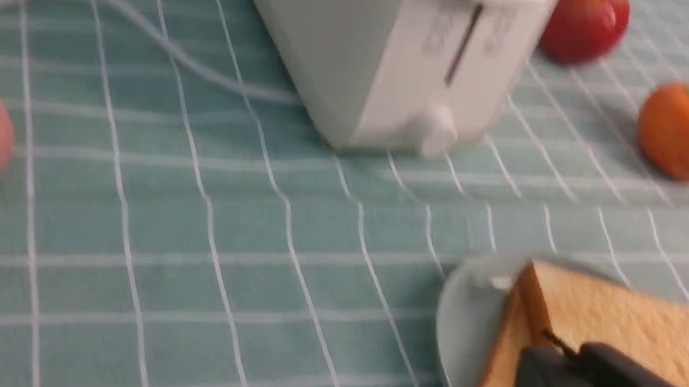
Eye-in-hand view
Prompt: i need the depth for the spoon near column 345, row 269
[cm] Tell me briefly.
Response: I can't tell, because I don't see any spoon.

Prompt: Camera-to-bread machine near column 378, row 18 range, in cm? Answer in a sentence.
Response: The distance from the camera to the bread machine near column 378, row 18 is 41.8 centimetres.

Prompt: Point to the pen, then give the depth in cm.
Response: I can't see the pen here.

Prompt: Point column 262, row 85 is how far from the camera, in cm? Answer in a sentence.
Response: Point column 262, row 85 lies at roughly 50.2 centimetres from the camera.

